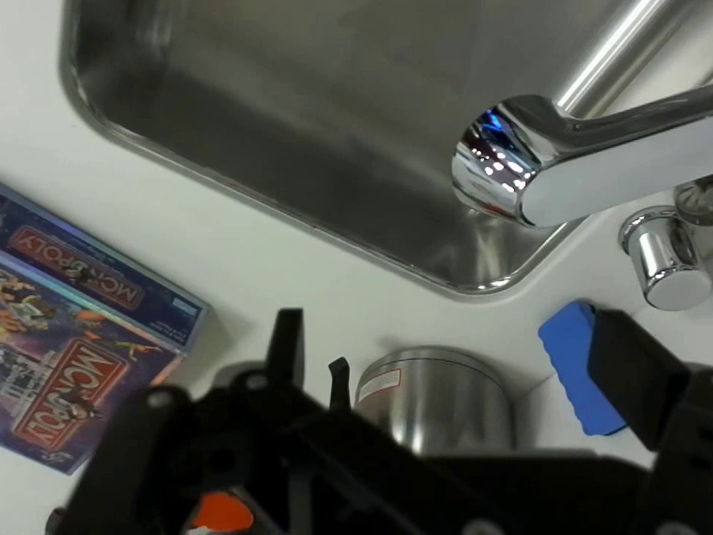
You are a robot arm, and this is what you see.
How far into the scene is the surface at (364, 26), counting from the camera? Answer in centimetres. No need to be exact. Answer in a sentence.
The depth of the surface at (364, 26) is 49 cm.
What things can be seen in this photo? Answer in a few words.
Sink, faucet, Monopoly box, metal container, blue sponge-like block, gripper
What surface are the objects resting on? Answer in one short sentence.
They are on a white countertop.
checking depth order, the surface at (223, 399) or the small metal cap at (670, 261) nearer the camera? Answer in a sentence.
Looking at the surface at (223, 399) and the small metal cap at (670, 261), what sits nearer the lens is the surface at (223, 399).
Is it the case that the surface at (136, 221) lies farther from the camera than the surface at (699, 190)? (yes/no)
yes
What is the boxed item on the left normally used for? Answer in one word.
Playing
please estimate depth for the surface at (259, 396)
Answer in centimetres. No need to be exact. Answer in a sentence.
Measured from the camera, the surface at (259, 396) is 11 cm away.
